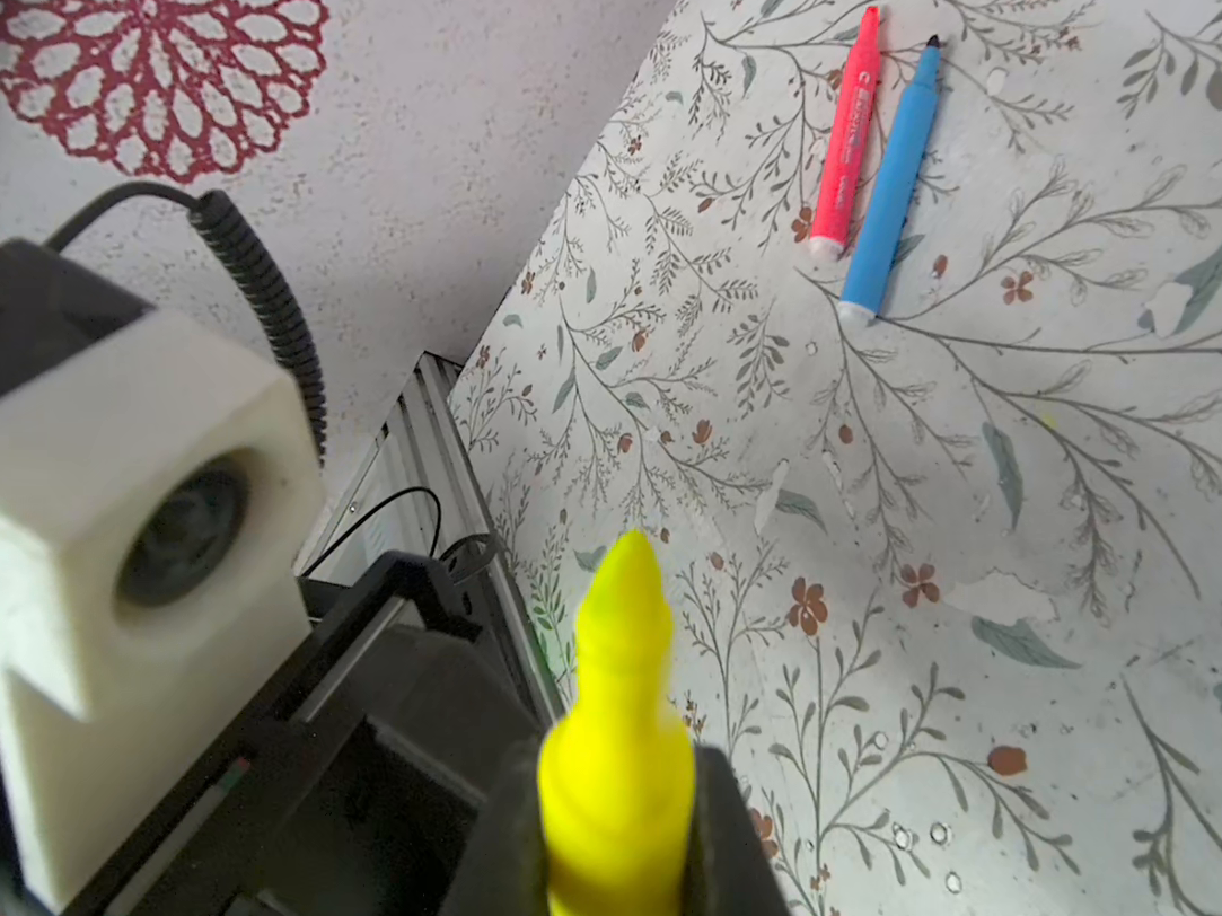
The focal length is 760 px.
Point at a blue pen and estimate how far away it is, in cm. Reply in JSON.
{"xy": [922, 98], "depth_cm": 31.5}
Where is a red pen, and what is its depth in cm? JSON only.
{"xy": [862, 70], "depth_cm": 34.7}
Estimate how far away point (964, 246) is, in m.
0.289
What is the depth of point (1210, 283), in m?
0.222
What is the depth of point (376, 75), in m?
0.544
